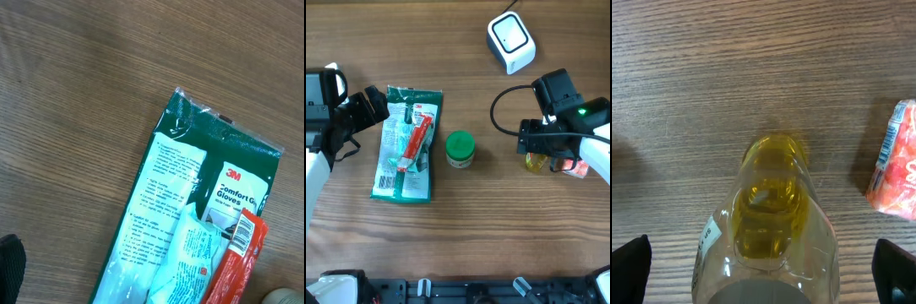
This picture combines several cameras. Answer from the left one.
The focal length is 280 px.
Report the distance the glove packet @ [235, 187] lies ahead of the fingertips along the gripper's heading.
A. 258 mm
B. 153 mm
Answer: B
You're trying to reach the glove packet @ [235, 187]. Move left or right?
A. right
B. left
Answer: A
